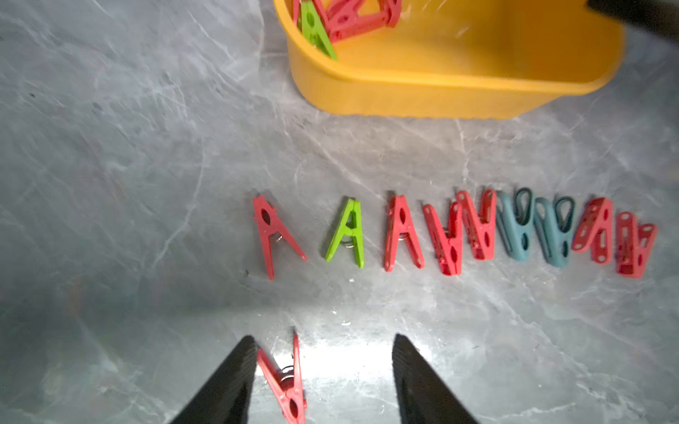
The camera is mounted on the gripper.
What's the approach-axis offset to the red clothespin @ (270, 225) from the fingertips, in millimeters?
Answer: Roughly 83 mm.
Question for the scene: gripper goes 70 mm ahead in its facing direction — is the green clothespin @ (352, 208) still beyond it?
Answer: Yes.
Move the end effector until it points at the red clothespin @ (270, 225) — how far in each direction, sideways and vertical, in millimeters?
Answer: 41 mm to the left, then 5 mm up.
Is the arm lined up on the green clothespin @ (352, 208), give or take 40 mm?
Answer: Yes.
